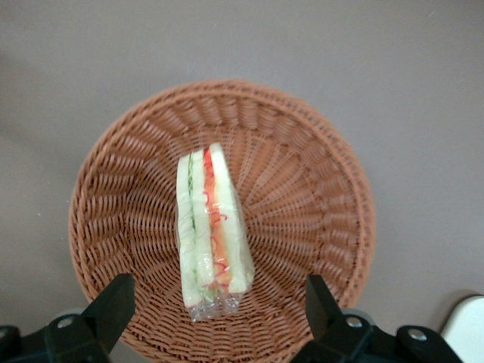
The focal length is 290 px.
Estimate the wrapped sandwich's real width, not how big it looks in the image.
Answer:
5.4 cm.
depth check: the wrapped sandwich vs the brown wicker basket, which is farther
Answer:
The brown wicker basket.
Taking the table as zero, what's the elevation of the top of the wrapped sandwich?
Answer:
12.8 cm.
